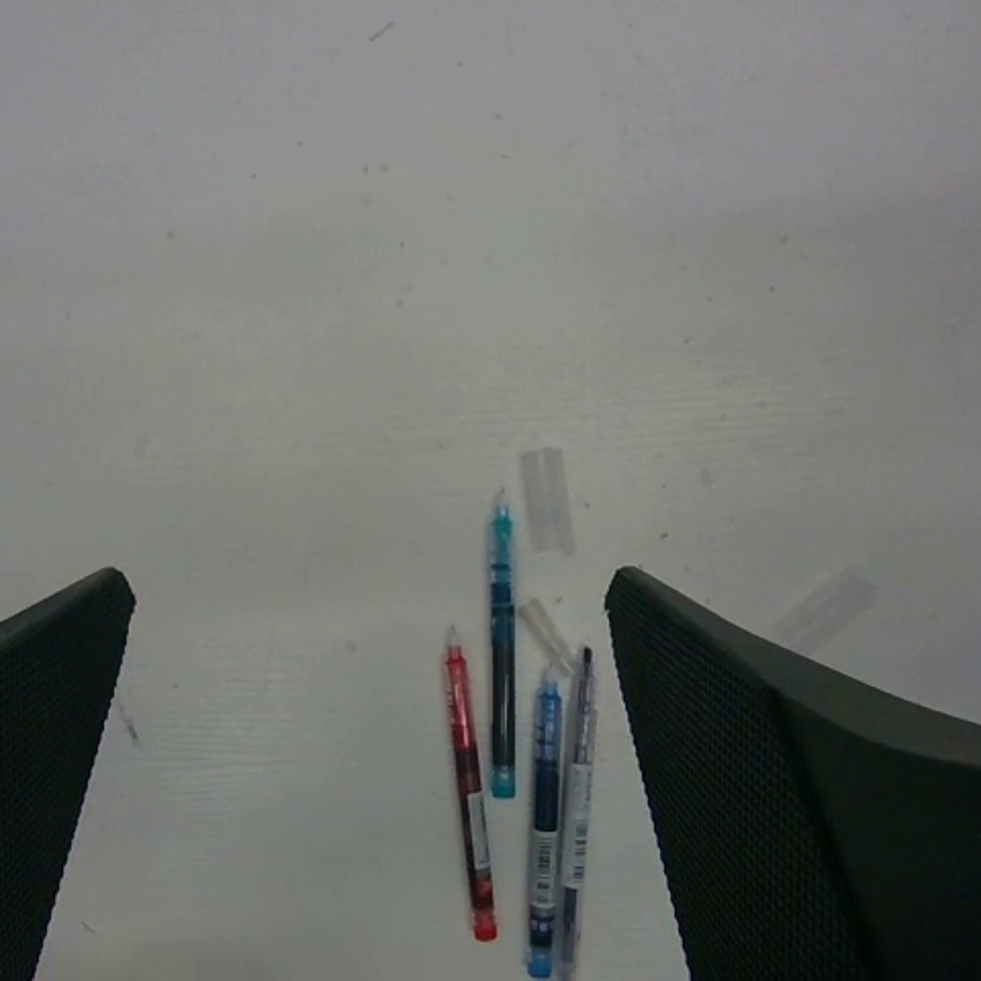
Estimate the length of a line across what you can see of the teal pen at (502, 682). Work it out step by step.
Real span ≈ 12.1 cm
Edges: (499, 495), (505, 798)
Span in pixels = √((505 - 499)² + (798 - 495)²) = 303 px
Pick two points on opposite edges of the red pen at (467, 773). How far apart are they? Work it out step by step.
Real span ≈ 11.8 cm
Edges: (453, 642), (487, 940)
Span in pixels = √((487 - 453)² + (940 - 642)²) = 300 px
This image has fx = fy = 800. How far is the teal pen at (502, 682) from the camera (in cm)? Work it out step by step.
Depth = focal length · real span / span in pixels = 800 · 12.1 / 303 = 31.9 cm
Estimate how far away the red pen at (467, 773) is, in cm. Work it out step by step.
Depth = focal length · real span / span in pixels = 800 · 11.8 / 300 = 31.5 cm
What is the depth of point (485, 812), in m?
0.321
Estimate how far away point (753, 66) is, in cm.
33.5
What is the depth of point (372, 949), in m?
0.320
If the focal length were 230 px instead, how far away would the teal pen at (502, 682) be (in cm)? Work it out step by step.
Depth = focal length · real span / span in pixels = 230 · 12.1 / 303 = 9.2 cm
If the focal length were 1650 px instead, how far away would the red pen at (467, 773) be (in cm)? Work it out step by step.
Depth = focal length · real span / span in pixels = 1650 · 11.8 / 300 = 64.9 cm
